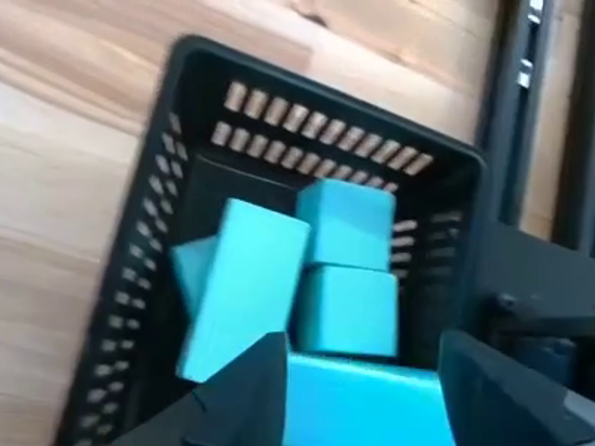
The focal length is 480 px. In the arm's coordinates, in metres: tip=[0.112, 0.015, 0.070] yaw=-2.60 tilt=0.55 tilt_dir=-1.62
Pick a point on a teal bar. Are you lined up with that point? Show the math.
Teal bar: pixel (368, 417)
Going straight down, the gripper lands at: (308, 340)
Gap right in the image ~ 0.011 m
Gap up in the image ~ -0.021 m
Image right, in the arm's axes = (cos(yaw), sin(yaw)) = (cos(-2.60), sin(-2.60)) = (-0.857, -0.516)
Image up, in the arm's axes = (-sin(yaw), cos(yaw)) = (0.516, -0.857)
Move = gap right * image right + gap up * image up = 0.011 * (-0.857, -0.516) + (-0.021) * (0.516, -0.857) = (-0.020, 0.012) m
Goal = tip + move = (0.112, 0.015) + (-0.020, 0.012) = (0.092, 0.027) m
Distance to move = sqrt((-0.020)**2 + 0.012**2) = 0.023 m
Lined up (within 0.02 m)? 0.023 >= 0.02, so no
